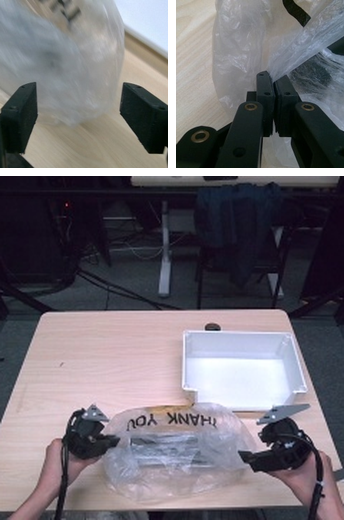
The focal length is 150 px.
**Question:** Tell which is farther away: the spot at 18,139 or the spot at 139,123.
**Answer:** The spot at 139,123

**Question:** what is distance of the spot at 156,94 to the camera
Report lengths in millimeters. Say it as you would aloud.
**Answer:** Two hundred fifteen millimetres

**Question:** how far away is the spot at 143,82 from the camera in this shot
Report lengths in millimeters. Say it as you would aloud.
**Answer:** Two hundred eighteen millimetres

**Question:** What is the depth value of the spot at 74,159? Report lengths in millimeters. Say it as you would aloud.
**Answer:** One hundred eighty-six millimetres

